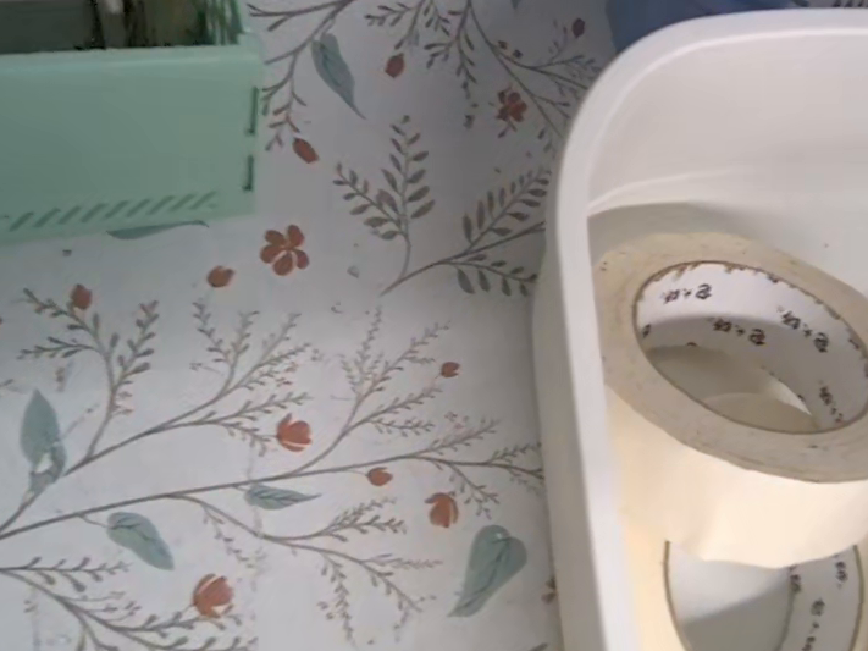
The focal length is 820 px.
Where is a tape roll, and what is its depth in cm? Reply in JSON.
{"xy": [770, 497], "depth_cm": 23.8}
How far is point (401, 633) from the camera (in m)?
0.27
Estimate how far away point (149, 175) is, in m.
0.24
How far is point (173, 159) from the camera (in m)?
0.24
